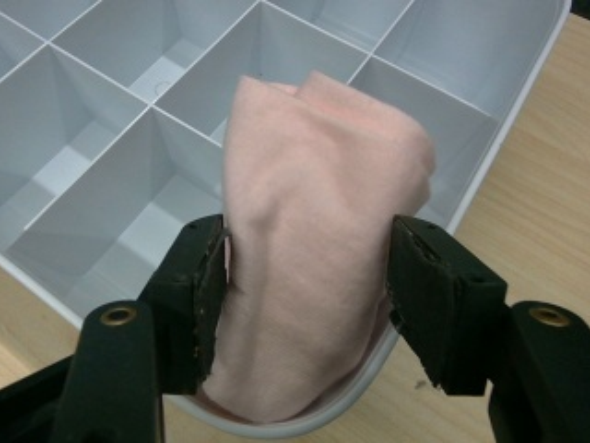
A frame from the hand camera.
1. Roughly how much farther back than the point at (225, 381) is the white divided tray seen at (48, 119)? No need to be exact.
Roughly 98 millimeters.
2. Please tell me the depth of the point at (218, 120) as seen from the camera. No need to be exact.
The camera is 228 millimeters from the point at (218, 120).
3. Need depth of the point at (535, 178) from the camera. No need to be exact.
The camera is 232 millimeters from the point at (535, 178).
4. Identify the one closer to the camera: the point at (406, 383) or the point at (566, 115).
Going with the point at (406, 383).
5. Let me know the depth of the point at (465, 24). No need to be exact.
229 millimeters or so.
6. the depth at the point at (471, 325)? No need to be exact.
The depth is 69 millimeters.
